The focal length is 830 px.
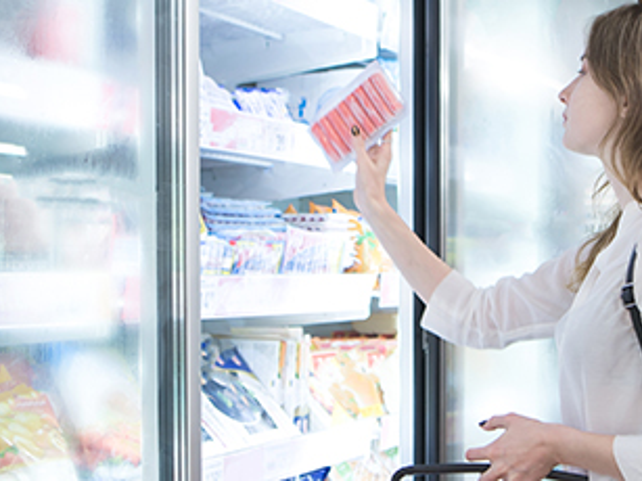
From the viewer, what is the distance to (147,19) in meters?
1.41

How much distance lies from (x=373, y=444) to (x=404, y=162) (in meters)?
0.73

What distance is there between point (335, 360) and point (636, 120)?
3.65 feet

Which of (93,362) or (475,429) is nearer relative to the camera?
(93,362)

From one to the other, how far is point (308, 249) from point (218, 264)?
0.93 feet

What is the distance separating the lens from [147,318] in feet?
4.71

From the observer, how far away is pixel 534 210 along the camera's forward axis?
1955mm

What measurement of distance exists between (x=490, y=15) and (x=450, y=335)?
84 cm

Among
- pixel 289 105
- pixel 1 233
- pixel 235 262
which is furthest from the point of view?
pixel 289 105

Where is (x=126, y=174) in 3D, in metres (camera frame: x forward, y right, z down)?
(1.44, -0.34, -0.11)

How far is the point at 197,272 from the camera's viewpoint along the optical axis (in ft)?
4.67

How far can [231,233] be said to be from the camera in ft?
5.95

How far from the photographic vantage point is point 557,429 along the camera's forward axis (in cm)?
118

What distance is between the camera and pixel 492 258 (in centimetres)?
201

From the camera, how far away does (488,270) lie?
2018 mm

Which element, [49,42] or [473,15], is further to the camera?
[473,15]

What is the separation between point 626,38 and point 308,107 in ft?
3.48

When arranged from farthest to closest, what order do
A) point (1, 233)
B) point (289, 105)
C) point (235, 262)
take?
point (289, 105) → point (235, 262) → point (1, 233)

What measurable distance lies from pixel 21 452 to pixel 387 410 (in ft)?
3.41

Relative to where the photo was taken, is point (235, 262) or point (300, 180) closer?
point (235, 262)

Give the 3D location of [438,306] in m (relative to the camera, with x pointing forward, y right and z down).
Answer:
(1.64, 0.23, 0.13)

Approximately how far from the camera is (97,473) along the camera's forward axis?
149 centimetres

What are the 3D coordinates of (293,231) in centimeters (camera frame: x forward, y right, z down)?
(192, -6, -2)
